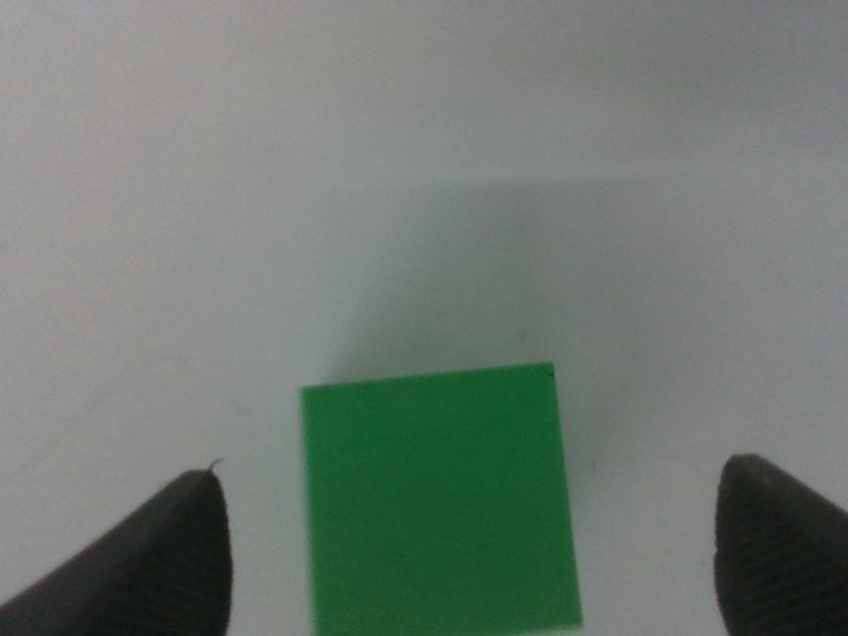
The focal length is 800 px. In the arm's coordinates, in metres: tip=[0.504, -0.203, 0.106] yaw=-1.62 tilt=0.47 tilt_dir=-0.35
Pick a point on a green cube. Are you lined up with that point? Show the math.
Green cube: at (439, 509)
Going straight down, the gripper lands at: (445, 500)
Gap right in the image ≈ -0.001 m
Gap up in the image ≈ -0.002 m
Image right, in the arm's axes = (cos(yaw), sin(yaw)) = (cos(-1.62), sin(-1.62)) = (-0.049, -0.999)
Image up, in the arm's axes = (-sin(yaw), cos(yaw)) = (0.999, -0.049)
Move = gap right × image right + gap up × image up = -0.001 × (-0.049, -0.999) + (-0.002) × (0.999, -0.049) = (-0.002, 0.001) m
New position = tip + move = (0.504, -0.203) + (-0.002, 0.001) = (0.502, -0.202) m
Length of the move = √((-0.002)² + 0.001²) = 0.002 m
Lined up (within 0.02 m)? 0.002 < 0.02, so yes
